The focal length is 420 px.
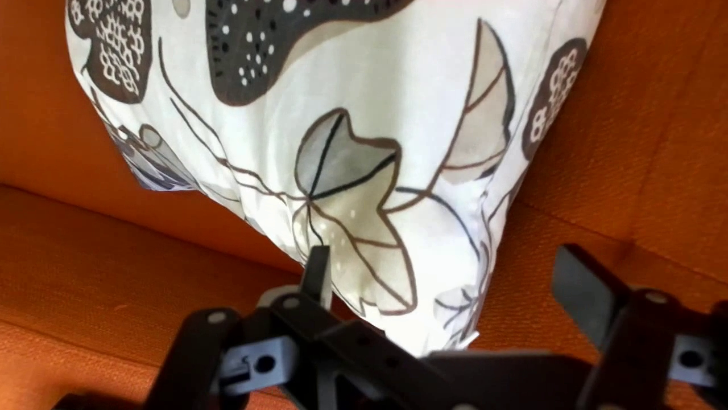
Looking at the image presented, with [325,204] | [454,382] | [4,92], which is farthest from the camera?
[4,92]

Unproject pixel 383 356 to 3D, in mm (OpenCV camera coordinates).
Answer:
(3, 31, 87)

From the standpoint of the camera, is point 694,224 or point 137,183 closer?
point 694,224

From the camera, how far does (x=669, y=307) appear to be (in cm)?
11.1

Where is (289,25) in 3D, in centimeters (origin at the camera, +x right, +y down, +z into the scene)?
(-4.1, -9.6, 22.0)

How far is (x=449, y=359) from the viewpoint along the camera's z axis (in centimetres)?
9.5

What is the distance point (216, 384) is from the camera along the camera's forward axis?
87mm

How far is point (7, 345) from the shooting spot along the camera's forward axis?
279 millimetres

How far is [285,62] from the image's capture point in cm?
22.7

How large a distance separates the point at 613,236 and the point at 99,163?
1.610 feet

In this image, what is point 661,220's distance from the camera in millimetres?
193

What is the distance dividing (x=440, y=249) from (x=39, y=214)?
0.44m

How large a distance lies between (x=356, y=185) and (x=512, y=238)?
118mm

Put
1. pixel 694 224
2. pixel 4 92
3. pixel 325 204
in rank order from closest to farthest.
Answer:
pixel 694 224 → pixel 325 204 → pixel 4 92

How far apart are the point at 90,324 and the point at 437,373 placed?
319 millimetres

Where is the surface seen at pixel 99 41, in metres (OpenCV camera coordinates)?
(-0.186, -0.115, 0.290)

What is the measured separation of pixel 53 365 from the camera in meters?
0.28

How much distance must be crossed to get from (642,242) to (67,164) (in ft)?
1.76

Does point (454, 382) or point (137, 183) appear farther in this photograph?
point (137, 183)

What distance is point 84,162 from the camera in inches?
18.09

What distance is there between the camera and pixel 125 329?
31.3 cm

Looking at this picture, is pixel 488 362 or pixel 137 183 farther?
pixel 137 183

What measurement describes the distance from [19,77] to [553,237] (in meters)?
0.53
